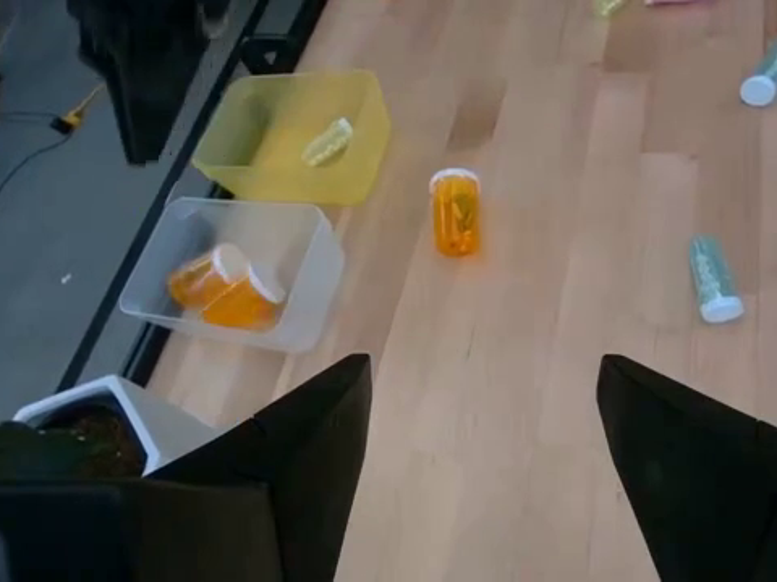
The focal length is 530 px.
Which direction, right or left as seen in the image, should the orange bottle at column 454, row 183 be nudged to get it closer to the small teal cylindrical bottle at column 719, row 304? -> right
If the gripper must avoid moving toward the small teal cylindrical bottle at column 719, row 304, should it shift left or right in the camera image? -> left
